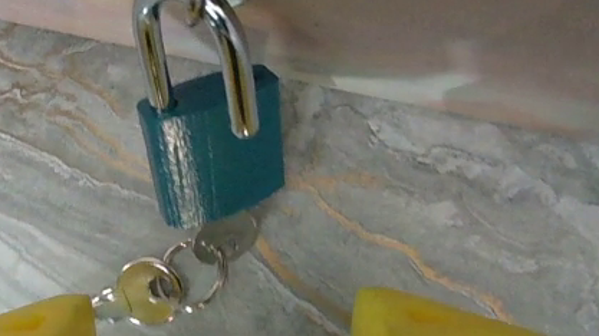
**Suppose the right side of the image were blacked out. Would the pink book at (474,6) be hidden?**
yes

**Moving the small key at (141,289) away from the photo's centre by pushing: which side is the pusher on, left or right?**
right

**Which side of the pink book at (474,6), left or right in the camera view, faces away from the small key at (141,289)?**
right

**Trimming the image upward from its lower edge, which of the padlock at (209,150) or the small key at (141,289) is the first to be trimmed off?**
the small key

